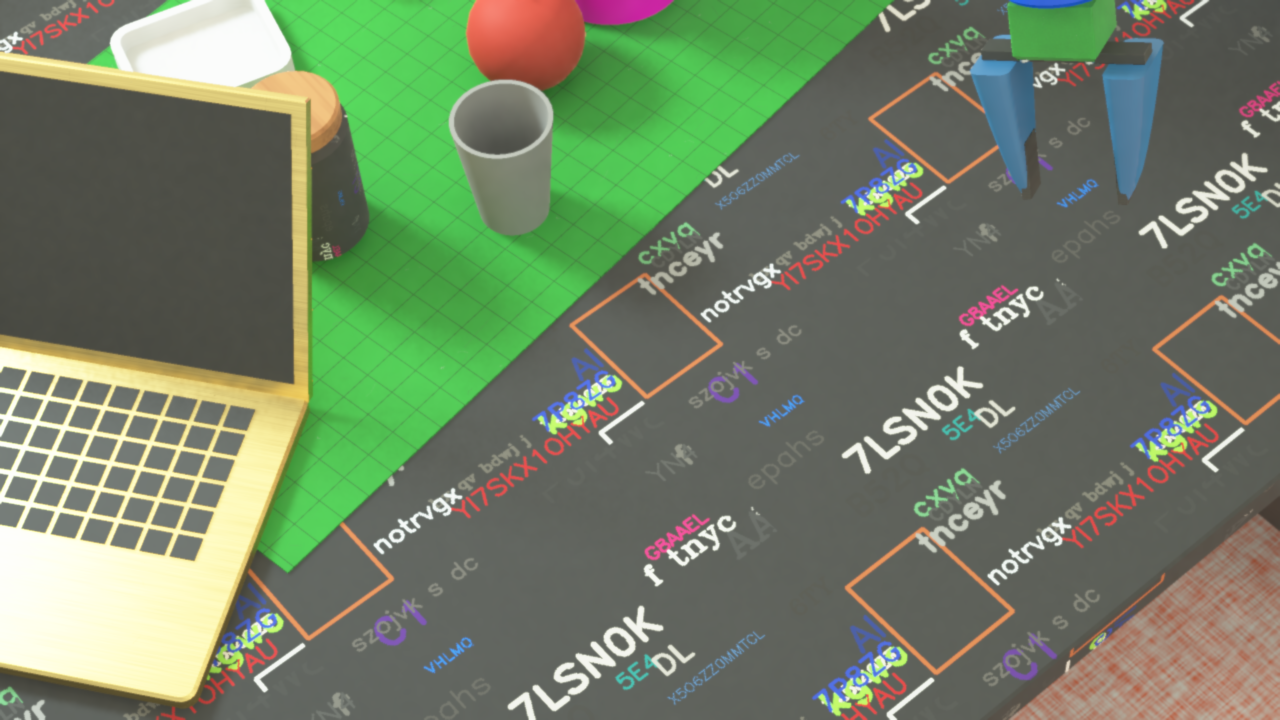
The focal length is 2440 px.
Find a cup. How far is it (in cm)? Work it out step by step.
Position in the image: (501, 131)
Edges: (501, 80), (501, 233)
Size in pixels = 233 - 80 = 153 px
Actual size ≈ 10.0 cm
Distance = focal length × actual size / size in pixels = 2440 × 10.0 / 153 = 159.5 cm
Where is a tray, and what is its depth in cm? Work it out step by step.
Position in the image: (206, 43)
Edges: (111, 44), (286, 44)
Size in pixels = 286 - 111 = 175 px
Actual size ≈ 12.2 cm
Distance = focal length × actual size / size in pixels = 2440 × 12.2 / 175 = 170.1 cm
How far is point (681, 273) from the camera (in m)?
1.562
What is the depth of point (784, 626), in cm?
140.6
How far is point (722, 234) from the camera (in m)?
1.579
